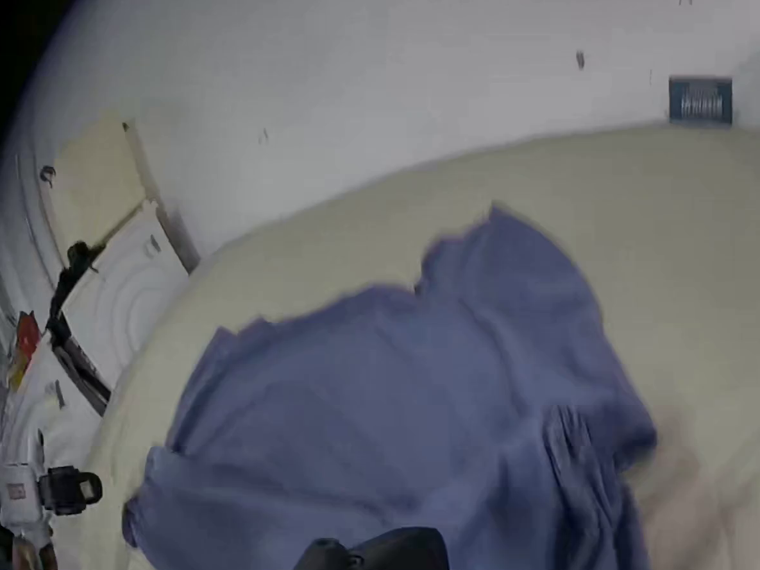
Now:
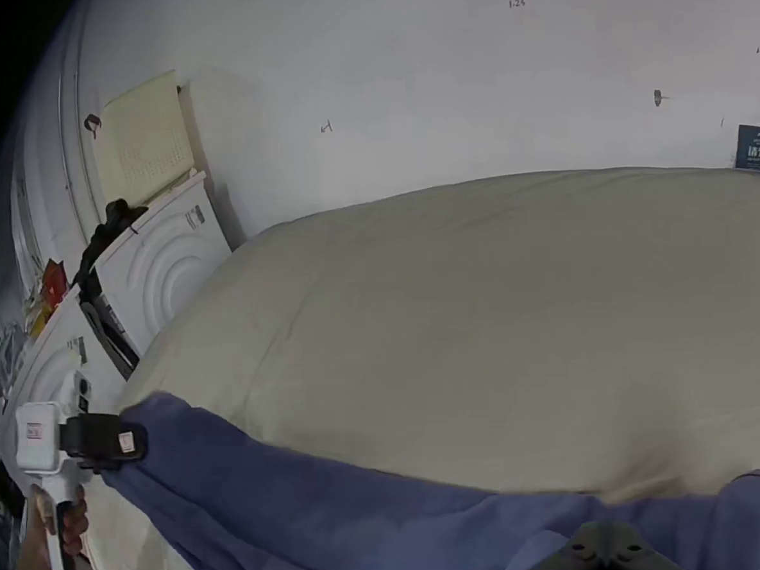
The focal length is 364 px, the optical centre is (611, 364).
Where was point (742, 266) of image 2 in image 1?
[653, 207]
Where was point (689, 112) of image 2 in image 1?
[614, 71]
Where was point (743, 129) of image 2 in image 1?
[674, 81]
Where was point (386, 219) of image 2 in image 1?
[320, 219]
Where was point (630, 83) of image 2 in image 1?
[550, 49]
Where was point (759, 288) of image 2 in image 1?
[669, 226]
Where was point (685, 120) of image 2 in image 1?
[611, 79]
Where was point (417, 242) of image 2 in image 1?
[341, 235]
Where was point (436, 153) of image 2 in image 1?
[366, 147]
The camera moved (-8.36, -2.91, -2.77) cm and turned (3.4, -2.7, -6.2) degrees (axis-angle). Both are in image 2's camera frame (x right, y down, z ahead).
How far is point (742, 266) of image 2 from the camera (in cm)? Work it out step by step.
In image 1: (653, 207)
Lens distortion: too large to triangulate
Depth by eye ≈ 45.6 cm
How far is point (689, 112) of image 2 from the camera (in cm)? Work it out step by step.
In image 1: (614, 71)
Lens distortion: too large to triangulate
Depth by eye ≈ 78.4 cm
